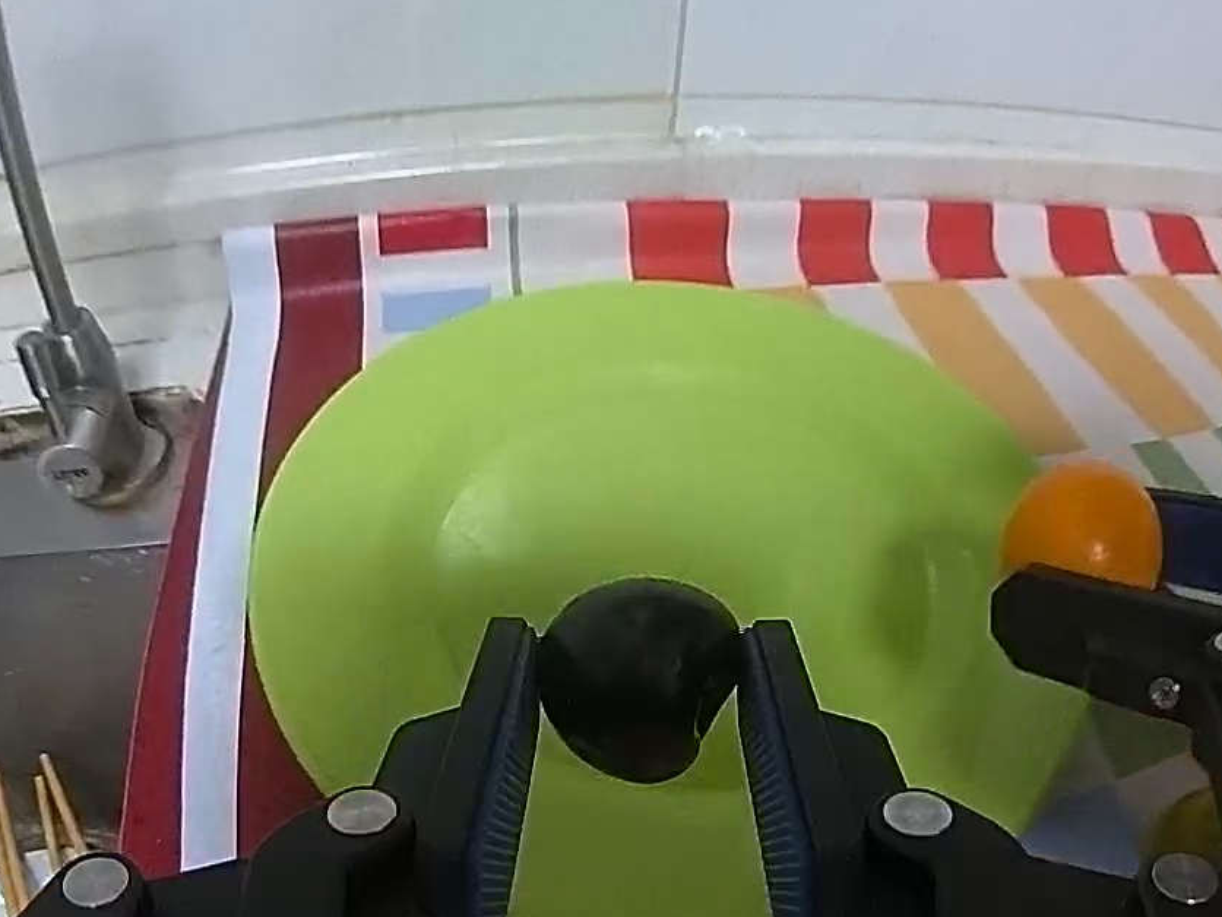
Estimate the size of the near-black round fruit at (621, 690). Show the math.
True size ≈ 2.9 cm
Edges: (582, 761), (684, 582)
Size in pixels = √((684 - 582)² + (761 - 582)²) = 206 px
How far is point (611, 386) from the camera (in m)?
0.282
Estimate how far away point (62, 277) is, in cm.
22.4
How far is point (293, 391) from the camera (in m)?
0.287
